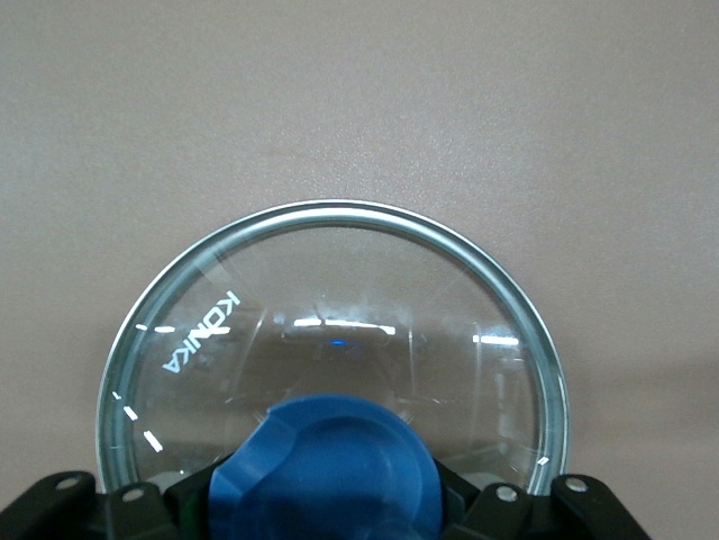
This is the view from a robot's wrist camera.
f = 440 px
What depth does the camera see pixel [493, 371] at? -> 16.1 cm
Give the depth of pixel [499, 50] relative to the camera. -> 16.9 cm
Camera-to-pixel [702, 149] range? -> 17.2 cm
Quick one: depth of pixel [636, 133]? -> 17.1 cm
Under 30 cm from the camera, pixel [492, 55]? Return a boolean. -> true
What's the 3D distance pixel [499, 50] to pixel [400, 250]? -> 8.8 cm
